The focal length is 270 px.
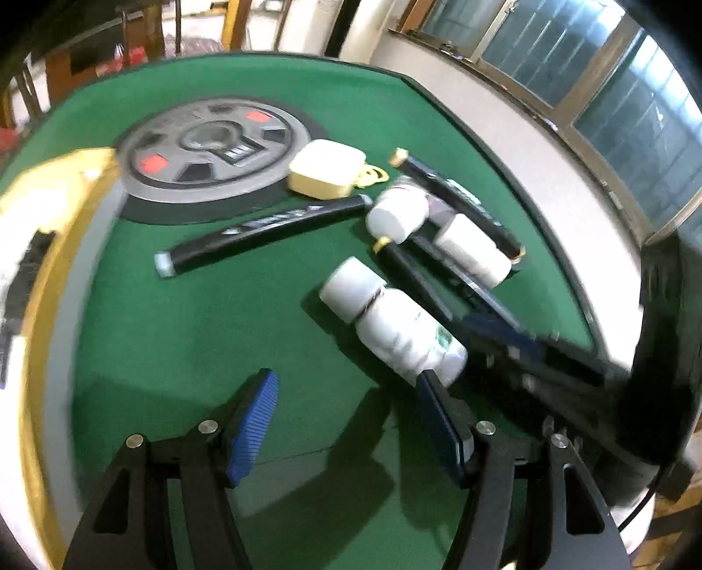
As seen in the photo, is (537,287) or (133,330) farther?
(537,287)

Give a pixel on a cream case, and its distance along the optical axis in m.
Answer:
(325, 169), 0.177 m

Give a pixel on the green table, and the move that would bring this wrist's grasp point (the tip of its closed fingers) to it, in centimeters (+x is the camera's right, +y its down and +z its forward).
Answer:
(198, 316), offset (-7.8, -2.7, -0.3)

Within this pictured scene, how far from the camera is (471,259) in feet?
0.593

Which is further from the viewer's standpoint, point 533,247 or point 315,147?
point 533,247

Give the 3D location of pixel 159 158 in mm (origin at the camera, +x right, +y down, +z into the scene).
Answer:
(-160, -123, 165)

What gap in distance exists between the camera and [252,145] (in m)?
0.200

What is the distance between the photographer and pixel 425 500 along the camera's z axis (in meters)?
0.117

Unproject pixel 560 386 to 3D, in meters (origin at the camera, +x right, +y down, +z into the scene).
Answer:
(0.089, 0.035, 0.082)

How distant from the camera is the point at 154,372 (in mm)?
106

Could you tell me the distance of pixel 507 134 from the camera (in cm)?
86.1

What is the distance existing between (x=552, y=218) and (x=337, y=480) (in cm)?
115.5

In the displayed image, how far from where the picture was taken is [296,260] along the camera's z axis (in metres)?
0.162

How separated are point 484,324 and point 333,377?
0.096m

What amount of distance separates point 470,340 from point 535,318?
0.145 m

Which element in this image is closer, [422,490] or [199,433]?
[199,433]

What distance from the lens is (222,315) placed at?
13.2 cm

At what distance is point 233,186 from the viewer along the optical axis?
173 millimetres

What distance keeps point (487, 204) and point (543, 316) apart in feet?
0.488

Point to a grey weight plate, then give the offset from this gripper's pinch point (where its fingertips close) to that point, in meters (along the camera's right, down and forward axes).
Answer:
[211,154], offset (-0.114, -0.160, 0.052)

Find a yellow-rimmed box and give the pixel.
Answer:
[35,246]
